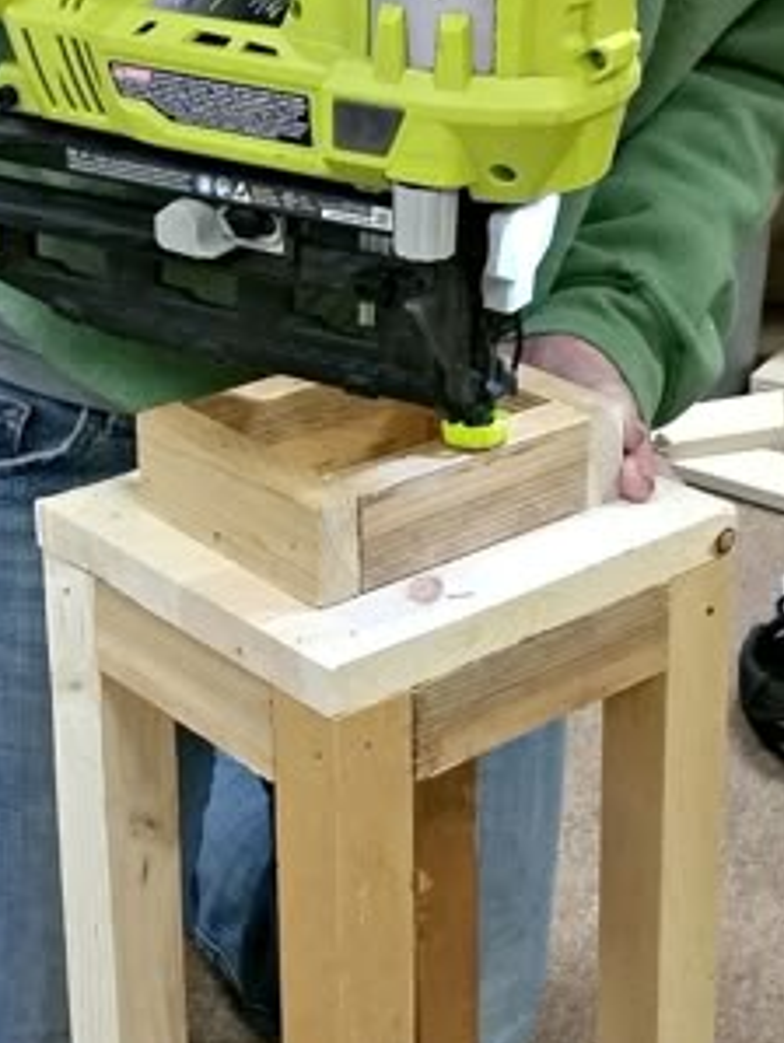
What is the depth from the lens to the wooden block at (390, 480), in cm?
104.1
